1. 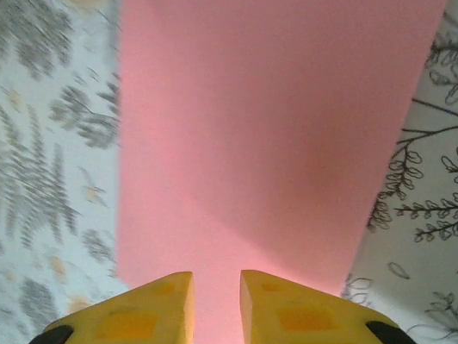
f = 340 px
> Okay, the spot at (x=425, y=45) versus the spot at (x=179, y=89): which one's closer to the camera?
Of the spot at (x=425, y=45) and the spot at (x=179, y=89), the one in front from the camera's view is the spot at (x=425, y=45).
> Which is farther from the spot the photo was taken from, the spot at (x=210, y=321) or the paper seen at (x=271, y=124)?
Of the spot at (x=210, y=321) and the paper seen at (x=271, y=124), the one sitting further away is the spot at (x=210, y=321).
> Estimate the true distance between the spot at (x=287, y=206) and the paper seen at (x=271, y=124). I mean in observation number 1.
The distance separating the spot at (x=287, y=206) and the paper seen at (x=271, y=124) is roughly 26mm.
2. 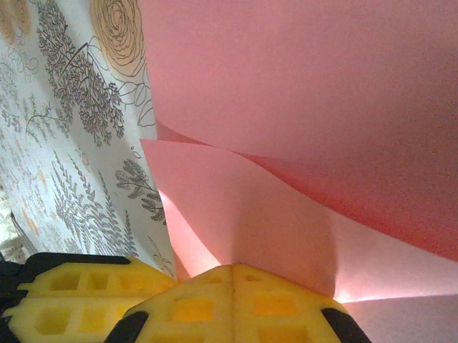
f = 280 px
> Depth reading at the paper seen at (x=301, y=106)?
The camera sees the paper seen at (x=301, y=106) at a depth of 59mm.
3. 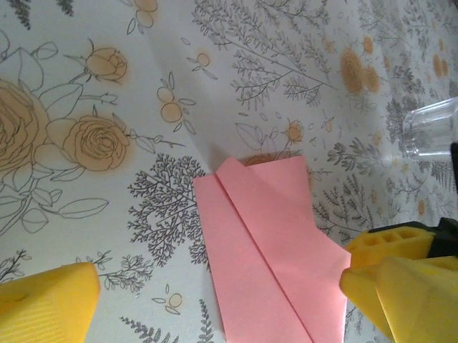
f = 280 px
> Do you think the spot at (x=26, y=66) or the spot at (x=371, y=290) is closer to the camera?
Out of the spot at (x=26, y=66) and the spot at (x=371, y=290), closest to the camera is the spot at (x=26, y=66).
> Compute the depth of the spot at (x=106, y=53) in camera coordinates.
The spot at (x=106, y=53) is at a depth of 137mm.
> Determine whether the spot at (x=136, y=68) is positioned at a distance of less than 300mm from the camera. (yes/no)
Yes.
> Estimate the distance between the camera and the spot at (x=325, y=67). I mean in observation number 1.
Relative to the camera, the spot at (x=325, y=67) sits at a depth of 88mm.
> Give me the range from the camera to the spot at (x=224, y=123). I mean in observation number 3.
The camera is separated from the spot at (x=224, y=123) by 178mm.
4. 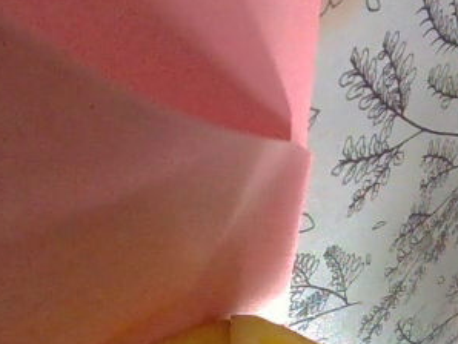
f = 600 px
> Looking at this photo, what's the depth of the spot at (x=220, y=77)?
The picture puts the spot at (x=220, y=77) at a depth of 71mm.
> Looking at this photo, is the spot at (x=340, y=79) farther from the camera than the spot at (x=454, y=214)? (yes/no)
No.
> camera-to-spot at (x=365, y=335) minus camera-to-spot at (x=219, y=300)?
From the viewpoint, the spot at (x=365, y=335) is farther than the spot at (x=219, y=300) by approximately 52mm.
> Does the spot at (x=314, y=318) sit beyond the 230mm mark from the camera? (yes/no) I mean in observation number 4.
No.
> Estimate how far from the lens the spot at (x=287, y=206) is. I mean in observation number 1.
The distance between the lens and the spot at (x=287, y=206) is 105mm.
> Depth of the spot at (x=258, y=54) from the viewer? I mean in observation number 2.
The spot at (x=258, y=54) lies at roughly 61mm from the camera.
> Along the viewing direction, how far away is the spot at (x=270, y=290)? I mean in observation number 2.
The camera sees the spot at (x=270, y=290) at a depth of 71mm.
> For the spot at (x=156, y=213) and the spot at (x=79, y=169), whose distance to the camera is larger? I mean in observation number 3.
Comparing the spot at (x=79, y=169) and the spot at (x=156, y=213), the more distant object is the spot at (x=156, y=213).
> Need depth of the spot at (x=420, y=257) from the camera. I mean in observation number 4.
The range from the camera to the spot at (x=420, y=257) is 150mm.
